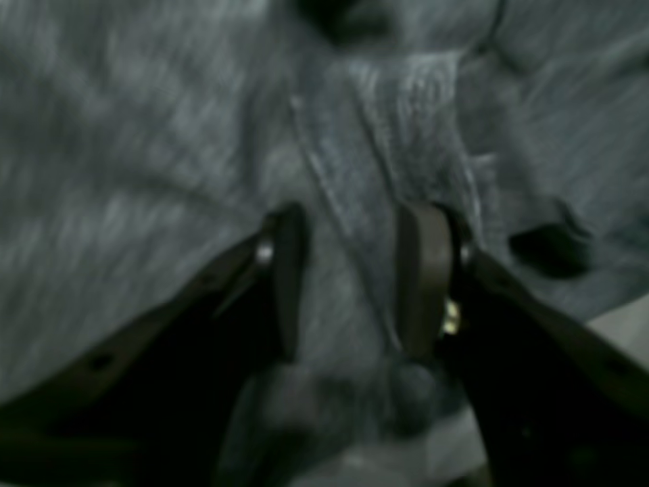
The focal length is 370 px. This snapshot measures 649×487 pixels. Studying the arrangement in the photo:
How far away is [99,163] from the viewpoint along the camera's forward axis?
116mm

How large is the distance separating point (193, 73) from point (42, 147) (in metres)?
0.048

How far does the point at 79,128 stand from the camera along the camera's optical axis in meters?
0.114

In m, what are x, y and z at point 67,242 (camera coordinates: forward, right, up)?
(0.113, -0.074, 0.000)

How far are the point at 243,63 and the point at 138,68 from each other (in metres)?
0.031

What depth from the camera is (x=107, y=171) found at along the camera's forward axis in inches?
4.58

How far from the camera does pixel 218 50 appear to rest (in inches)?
4.64

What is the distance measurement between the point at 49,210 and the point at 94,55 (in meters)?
0.047

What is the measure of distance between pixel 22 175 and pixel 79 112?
2.4 cm

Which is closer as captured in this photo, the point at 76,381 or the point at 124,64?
the point at 76,381

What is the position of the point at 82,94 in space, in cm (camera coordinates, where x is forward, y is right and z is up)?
(11.3, -7.0, 4.3)

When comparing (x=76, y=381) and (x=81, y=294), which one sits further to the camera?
(x=81, y=294)

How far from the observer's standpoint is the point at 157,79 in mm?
116

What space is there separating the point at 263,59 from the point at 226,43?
0.013 metres

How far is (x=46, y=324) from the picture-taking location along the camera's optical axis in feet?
0.344

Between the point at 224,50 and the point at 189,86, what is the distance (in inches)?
0.62

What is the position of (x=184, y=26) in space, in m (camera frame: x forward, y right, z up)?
(0.116, -0.042, 0.066)

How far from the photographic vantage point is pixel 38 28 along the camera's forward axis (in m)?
0.107

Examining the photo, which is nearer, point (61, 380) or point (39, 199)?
point (61, 380)

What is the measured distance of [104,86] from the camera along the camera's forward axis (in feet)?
0.373

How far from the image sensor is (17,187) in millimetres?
112
